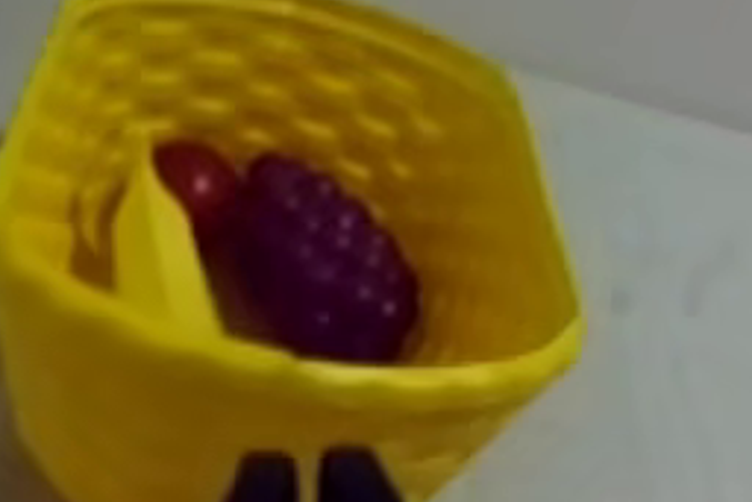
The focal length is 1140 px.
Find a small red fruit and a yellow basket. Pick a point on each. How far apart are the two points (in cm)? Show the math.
Small red fruit: at (204, 183), depth ≈ 48.3 cm
Yellow basket: at (245, 63), depth ≈ 50.4 cm
Offset across the image ≈ 5.7 cm
Depth offset = 50.4 - 48.3 = 2.1 cm
Total distance = sqrt(offset across the image^2 + depth offset^2) = sqrt(5.7^2 + 2.1^2) = 6.1 cm
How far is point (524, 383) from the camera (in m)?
0.328
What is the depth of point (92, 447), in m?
0.349
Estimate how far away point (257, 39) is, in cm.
50.1
